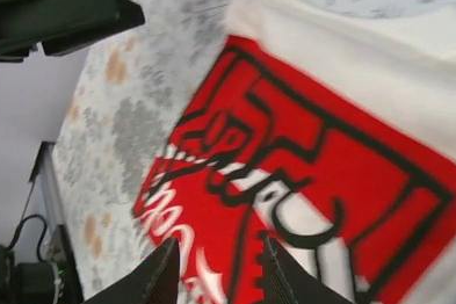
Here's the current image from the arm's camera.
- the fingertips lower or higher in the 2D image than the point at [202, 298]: Higher.
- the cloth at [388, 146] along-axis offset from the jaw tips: 91mm.
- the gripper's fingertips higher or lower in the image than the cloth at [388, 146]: Lower.
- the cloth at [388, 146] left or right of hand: Right.
